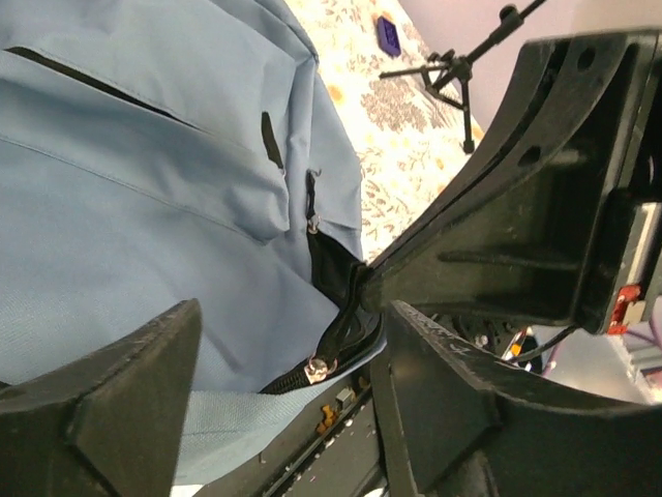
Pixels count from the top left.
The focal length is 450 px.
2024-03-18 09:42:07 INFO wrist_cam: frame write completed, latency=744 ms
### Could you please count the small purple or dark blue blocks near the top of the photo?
There is one such block.

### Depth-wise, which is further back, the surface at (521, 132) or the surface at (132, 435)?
the surface at (521, 132)

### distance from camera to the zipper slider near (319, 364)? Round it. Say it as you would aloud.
nineteen centimetres

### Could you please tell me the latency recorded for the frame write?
744 ms

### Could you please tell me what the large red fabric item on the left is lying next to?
The fabric item is light blue, not red.

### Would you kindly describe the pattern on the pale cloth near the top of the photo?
A floral or leafy print

